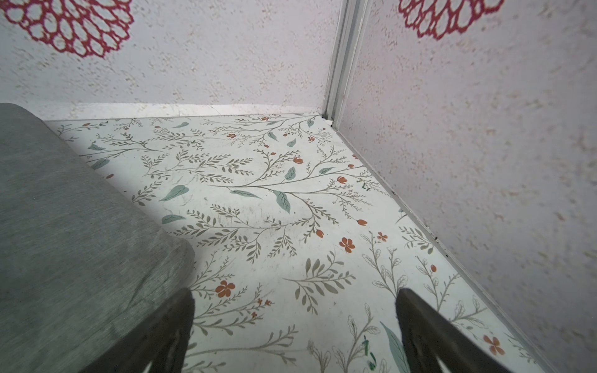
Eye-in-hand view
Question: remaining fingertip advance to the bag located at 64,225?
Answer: 6.9 cm.

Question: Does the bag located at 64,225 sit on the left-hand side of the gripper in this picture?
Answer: Yes.

